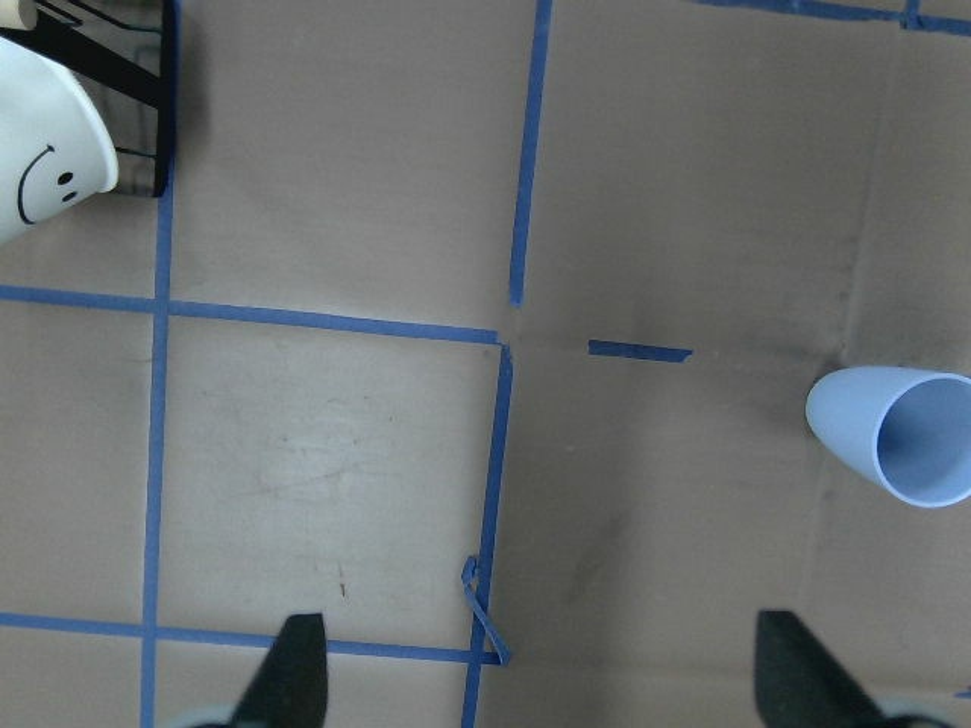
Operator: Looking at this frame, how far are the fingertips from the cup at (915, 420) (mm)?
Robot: 410 millimetres, roughly.
